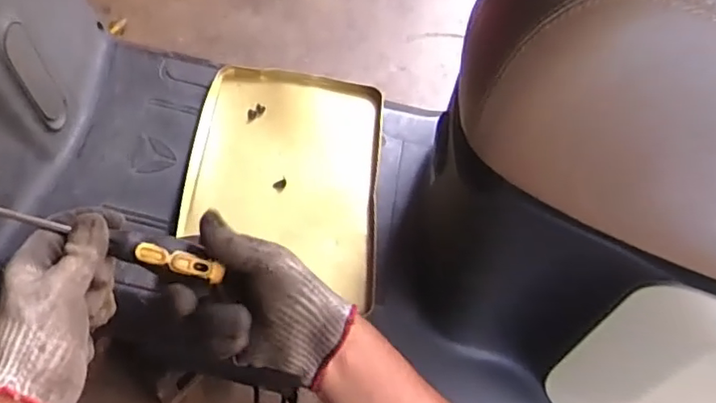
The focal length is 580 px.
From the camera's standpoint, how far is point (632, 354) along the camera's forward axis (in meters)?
0.471

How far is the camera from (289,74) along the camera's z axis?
2.411 feet

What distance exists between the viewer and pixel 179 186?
0.610 meters

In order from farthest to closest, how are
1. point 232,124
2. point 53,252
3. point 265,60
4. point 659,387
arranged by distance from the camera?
point 265,60
point 232,124
point 659,387
point 53,252

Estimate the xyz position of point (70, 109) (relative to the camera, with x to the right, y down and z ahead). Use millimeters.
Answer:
(-328, -105, 622)

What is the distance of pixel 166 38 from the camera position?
4.507 feet

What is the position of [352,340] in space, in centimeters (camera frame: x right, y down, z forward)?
(-0.5, 9.6, 40.4)

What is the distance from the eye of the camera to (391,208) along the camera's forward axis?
66.4 cm

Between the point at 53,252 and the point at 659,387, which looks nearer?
the point at 53,252

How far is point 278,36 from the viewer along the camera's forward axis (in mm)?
1347

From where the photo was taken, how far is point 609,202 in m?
0.426

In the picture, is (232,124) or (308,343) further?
(232,124)

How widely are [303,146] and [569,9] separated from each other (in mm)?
389

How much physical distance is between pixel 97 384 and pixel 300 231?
496 millimetres

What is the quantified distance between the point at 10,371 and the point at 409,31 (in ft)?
4.773

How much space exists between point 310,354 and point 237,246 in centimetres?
9.1

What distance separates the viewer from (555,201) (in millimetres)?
396

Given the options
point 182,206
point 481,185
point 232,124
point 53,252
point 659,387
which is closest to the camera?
point 53,252

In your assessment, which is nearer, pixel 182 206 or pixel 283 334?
pixel 283 334

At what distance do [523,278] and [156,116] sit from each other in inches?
17.21

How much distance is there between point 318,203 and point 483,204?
22.6 centimetres

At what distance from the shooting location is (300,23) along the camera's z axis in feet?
4.486

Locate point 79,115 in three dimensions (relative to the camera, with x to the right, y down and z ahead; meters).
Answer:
(-0.319, -0.098, 0.626)
